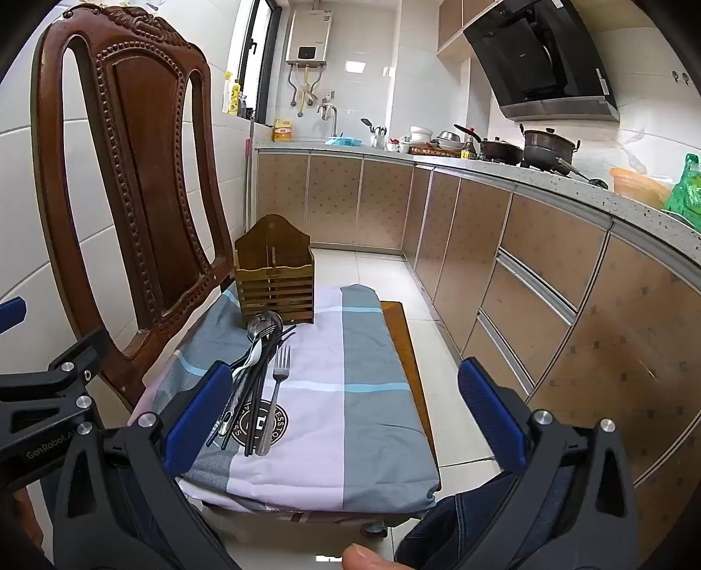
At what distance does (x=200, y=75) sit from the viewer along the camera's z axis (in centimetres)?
37.1

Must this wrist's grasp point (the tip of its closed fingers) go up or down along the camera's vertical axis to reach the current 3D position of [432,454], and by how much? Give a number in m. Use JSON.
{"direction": "down", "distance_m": 0.191}

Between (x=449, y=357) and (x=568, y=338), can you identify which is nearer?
(x=568, y=338)

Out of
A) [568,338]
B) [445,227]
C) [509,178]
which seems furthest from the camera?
[445,227]

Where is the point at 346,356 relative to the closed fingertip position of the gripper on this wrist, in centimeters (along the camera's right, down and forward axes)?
(-0.1, 8.2, 31.5)

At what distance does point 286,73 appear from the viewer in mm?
1795

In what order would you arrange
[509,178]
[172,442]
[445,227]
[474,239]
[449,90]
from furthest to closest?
[449,90] > [445,227] > [474,239] > [509,178] > [172,442]

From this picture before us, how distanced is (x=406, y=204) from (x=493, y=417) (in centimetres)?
198.4

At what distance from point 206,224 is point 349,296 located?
0.90m

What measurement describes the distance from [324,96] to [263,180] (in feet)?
3.17

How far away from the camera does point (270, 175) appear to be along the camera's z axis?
70.71 inches

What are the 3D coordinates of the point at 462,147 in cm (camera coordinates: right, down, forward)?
(78.5, -93.5, 154.9)

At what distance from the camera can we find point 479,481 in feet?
1.92

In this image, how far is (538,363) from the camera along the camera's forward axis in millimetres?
562

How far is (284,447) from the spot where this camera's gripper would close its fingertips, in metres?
0.23

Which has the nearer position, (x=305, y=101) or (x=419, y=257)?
(x=419, y=257)

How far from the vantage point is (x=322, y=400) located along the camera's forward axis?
0.35m

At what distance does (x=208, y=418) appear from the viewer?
0.265ft

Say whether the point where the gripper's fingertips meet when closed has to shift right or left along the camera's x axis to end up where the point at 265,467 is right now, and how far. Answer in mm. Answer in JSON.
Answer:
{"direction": "left", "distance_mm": 95}

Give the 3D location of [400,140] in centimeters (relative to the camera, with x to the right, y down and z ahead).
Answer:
(41.9, -112.5, 185.1)

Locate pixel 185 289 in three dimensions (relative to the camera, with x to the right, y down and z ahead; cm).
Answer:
(-27.6, 0.6, 40.8)

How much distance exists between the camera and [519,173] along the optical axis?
0.64 m

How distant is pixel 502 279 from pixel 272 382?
0.75 m

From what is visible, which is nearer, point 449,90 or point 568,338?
point 568,338

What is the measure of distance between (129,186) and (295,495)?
0.43 meters

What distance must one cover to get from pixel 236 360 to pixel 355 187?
1686 millimetres

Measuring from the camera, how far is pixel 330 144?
170.6 centimetres
